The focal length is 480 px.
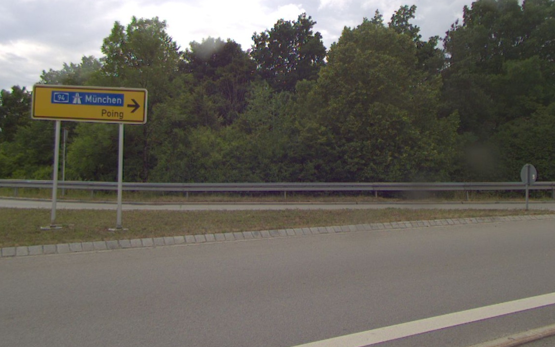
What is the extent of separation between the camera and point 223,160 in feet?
71.1

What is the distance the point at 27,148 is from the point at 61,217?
69.6 ft

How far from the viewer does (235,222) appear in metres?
10.1

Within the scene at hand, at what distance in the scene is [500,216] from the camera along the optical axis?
1221cm

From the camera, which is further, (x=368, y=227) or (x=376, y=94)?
(x=376, y=94)

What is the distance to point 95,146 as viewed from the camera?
24.5 meters

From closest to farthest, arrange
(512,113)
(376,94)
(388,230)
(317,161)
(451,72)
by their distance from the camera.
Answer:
(388,230) → (317,161) → (376,94) → (451,72) → (512,113)

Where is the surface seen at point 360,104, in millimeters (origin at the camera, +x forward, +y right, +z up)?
(24739, 4211, 3388)

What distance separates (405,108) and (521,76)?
1214cm

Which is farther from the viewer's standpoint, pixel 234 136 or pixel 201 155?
pixel 234 136

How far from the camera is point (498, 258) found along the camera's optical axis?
755cm

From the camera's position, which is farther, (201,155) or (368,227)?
(201,155)

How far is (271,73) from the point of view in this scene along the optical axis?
1776 inches

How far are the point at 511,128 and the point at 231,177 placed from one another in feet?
57.7

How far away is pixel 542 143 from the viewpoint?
27.4m

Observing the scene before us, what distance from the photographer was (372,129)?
22090 mm

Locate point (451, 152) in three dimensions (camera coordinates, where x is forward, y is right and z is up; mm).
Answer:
(24281, 8600, 1027)

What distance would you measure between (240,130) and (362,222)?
53.3ft

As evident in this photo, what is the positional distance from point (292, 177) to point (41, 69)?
21.9 m

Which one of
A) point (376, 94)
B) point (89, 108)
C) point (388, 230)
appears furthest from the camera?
point (376, 94)

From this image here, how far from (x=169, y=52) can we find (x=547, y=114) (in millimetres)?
21722

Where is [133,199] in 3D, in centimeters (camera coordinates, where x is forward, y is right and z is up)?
(1873, -566, -99)

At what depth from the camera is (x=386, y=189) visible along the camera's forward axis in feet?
70.9
